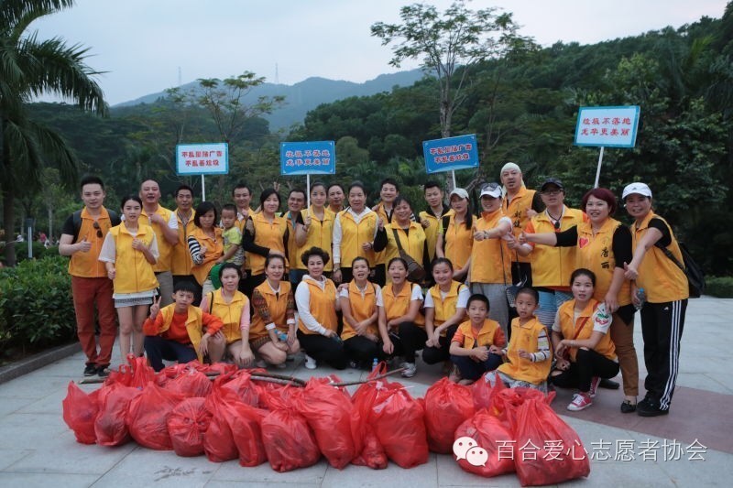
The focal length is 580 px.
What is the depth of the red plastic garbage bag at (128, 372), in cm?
370.1
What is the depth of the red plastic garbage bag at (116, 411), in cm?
347.3
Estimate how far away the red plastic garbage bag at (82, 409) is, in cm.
352.7
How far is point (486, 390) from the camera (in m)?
3.408
